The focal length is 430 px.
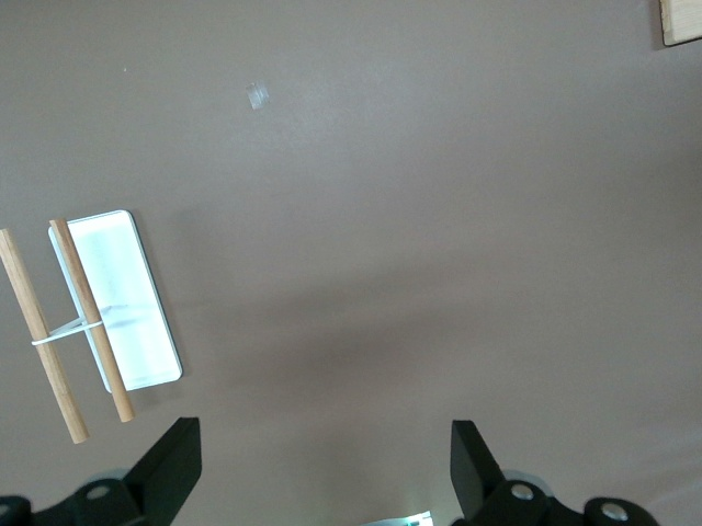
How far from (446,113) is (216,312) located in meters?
0.40

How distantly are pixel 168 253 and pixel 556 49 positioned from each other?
56.4cm

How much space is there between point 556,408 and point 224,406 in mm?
487

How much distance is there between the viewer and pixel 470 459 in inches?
4.84

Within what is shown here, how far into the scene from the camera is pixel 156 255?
1.841 feet

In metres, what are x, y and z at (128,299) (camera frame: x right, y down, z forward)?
(-0.302, 0.043, 0.567)

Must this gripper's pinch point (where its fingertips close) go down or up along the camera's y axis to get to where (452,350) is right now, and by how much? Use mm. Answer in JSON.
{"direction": "down", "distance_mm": 55}

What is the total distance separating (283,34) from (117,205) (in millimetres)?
302

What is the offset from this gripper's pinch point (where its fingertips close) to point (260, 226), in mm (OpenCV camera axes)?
(-113, -117, 395)

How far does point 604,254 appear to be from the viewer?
58.5 cm

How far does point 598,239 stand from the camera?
581 millimetres

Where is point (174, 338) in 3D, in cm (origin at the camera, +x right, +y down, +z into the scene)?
(-24.8, 9.7, 58.4)

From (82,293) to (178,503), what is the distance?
1.332 ft

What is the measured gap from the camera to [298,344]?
23.34 inches

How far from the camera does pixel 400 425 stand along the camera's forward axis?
62.3cm

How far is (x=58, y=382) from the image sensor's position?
0.45 metres

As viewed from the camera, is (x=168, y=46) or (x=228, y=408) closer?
(x=168, y=46)

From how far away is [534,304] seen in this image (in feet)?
1.95

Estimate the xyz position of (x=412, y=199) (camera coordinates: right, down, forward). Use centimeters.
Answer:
(7.7, -8.9, 56.1)

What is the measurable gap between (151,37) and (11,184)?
25.9 cm

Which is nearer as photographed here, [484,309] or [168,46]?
[168,46]

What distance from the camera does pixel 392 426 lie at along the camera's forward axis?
2.044 feet

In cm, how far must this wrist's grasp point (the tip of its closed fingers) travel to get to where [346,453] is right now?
51.1

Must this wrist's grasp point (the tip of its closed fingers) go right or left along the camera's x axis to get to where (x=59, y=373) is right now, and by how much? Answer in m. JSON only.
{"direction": "left", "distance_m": 0.305}
